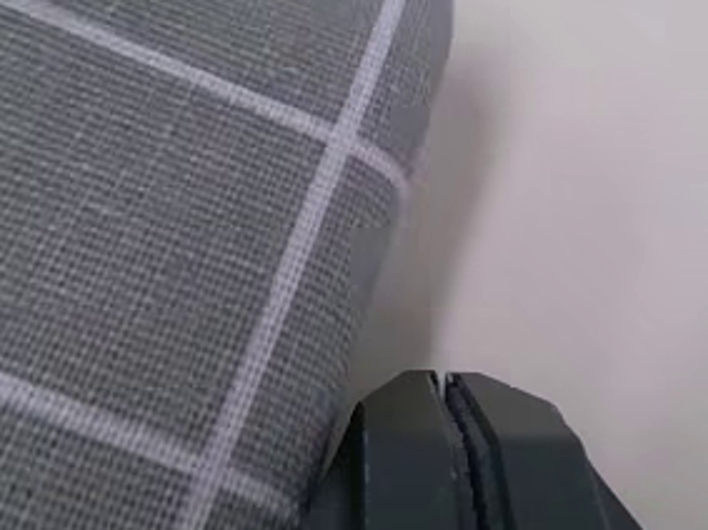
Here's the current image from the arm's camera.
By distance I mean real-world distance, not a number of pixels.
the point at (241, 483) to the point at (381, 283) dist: 3.9 centimeters.
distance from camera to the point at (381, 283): 10.9 centimeters.
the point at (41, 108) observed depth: 8.8 centimeters.
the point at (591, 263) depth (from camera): 11.6 centimeters.
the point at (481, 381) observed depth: 8.7 centimeters.
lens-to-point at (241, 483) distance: 7.5 centimeters.
